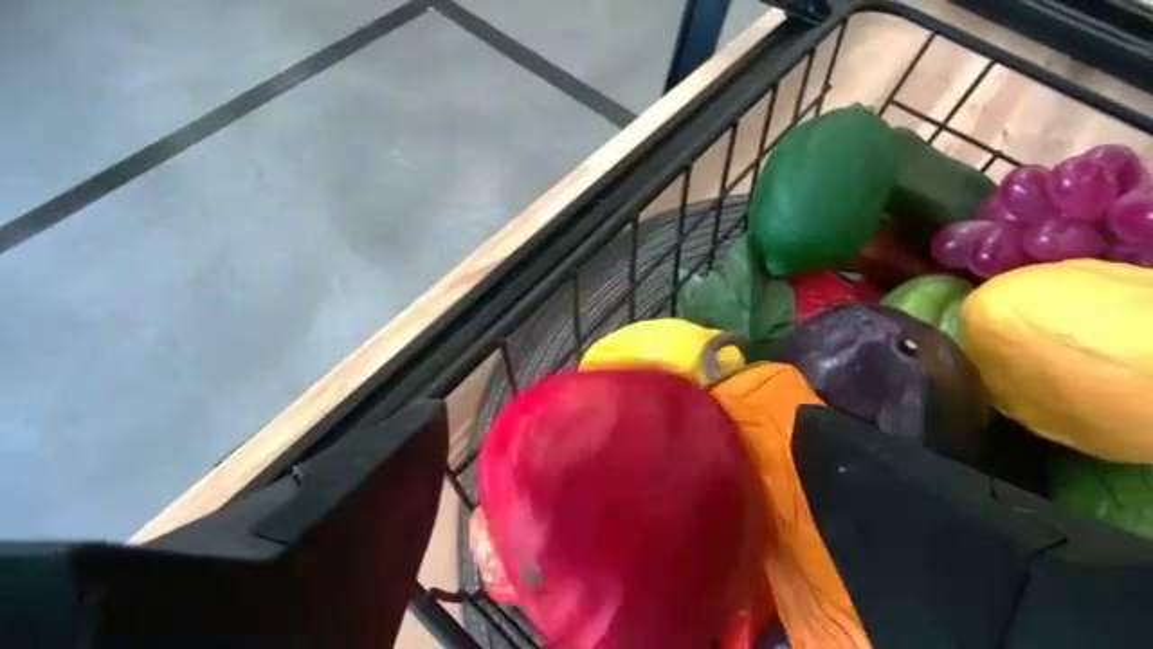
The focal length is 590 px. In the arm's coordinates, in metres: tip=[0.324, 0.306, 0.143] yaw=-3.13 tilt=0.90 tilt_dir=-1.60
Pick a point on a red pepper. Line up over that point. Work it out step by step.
Red pepper: pixel (622, 511)
Spot straight below the gripper: (629, 444)
Error right in the image ≈ -0.001 m
Error up in the image ≈ -0.013 m
Image right, in the arm's axes = (cos(yaw), sin(yaw)) = (cos(-3.13), sin(-3.13)) = (-1.000, -0.012)
Image up, in the arm's axes = (-sin(yaw), cos(yaw)) = (0.012, -1.000)
Move = error right × image right + error up × image up = -0.001 × (-1.000, -0.012) + (-0.013) × (0.012, -1.000) = (0.001, 0.013) m
Target = tip + move = (0.324, 0.306) + (0.001, 0.013) = (0.325, 0.319) m
Distance to move = √(0.001² + 0.013²) = 0.013 m
Lined up before the move (within 0.02 m)? 0.013 < 0.02, so yes
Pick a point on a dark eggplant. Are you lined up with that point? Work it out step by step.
Dark eggplant: pixel (883, 363)
Spot straight below the gripper: (629, 444)
Error right in the image ≈ 0.081 m
Error up in the image ≈ 0.040 m
Image right, in the arm's axes = (cos(yaw), sin(yaw)) = (cos(-3.13), sin(-3.13)) = (-1.000, -0.012)
Image up, in the arm's axes = (-sin(yaw), cos(yaw)) = (0.012, -1.000)
Move = error right × image right + error up × image up = 0.081 × (-1.000, -0.012) + 0.040 × (0.012, -1.000) = (-0.081, -0.041) m
Target = tip + move = (0.324, 0.306) + (-0.081, -0.041) = (0.243, 0.265) m
Distance to move = √((-0.081)² + (-0.041)²) = 0.091 m
Lined up (within 0.02 m)? 0.091 ≥ 0.02, so no
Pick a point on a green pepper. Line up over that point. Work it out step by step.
Green pepper: pixel (827, 181)
Spot straight below the gripper: (629, 444)
Error right in the image ≈ 0.086 m
Error up in the image ≈ 0.122 m
Image right, in the arm's axes = (cos(yaw), sin(yaw)) = (cos(-3.13), sin(-3.13)) = (-1.000, -0.012)
Image up, in the arm's axes = (-sin(yaw), cos(yaw)) = (0.012, -1.000)
Move = error right × image right + error up × image up = 0.086 × (-1.000, -0.012) + 0.122 × (0.012, -1.000) = (-0.085, -0.123) m
Target = tip + move = (0.324, 0.306) + (-0.085, -0.123) = (0.239, 0.183) m
Distance to move = √((-0.085)² + (-0.123)²) = 0.150 m
Lined up before the move (within 0.02 m)? 0.150 ≥ 0.02, so no
